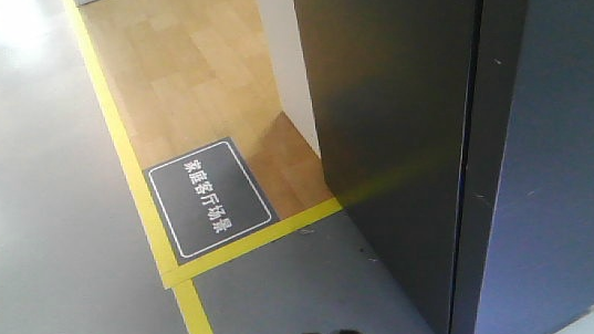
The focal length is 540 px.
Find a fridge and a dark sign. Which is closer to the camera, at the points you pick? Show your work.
Fridge: at (561, 166), depth ≈ 71.4 cm
Dark sign: at (208, 199), depth ≈ 150.7 cm
Comparison: 71.4 < 150.7
Answer: fridge
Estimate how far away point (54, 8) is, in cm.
226.9
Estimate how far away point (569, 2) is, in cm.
52.3
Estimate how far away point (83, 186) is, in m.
1.606
